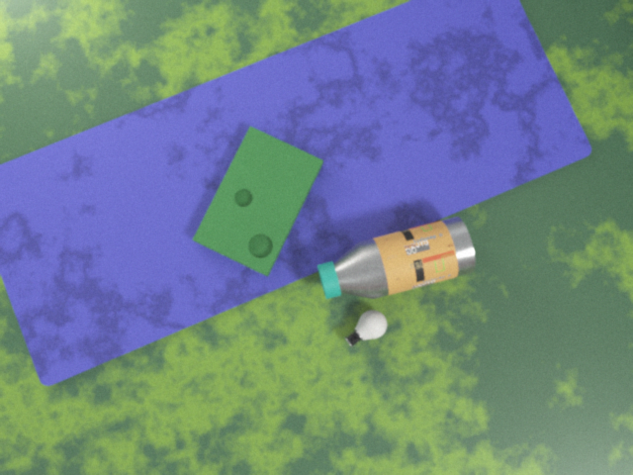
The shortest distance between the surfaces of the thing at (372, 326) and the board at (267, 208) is 8.6 centimeters.
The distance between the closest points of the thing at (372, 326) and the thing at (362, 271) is 1.2 centimeters.
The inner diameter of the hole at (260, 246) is 2.1 centimeters.
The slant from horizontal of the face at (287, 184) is 0°.
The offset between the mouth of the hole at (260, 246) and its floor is 0.5 centimeters.
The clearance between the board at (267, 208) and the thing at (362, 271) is 3.7 centimeters.
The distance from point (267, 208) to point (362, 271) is 10.5 centimeters.
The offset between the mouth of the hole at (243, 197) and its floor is 0.5 centimeters.
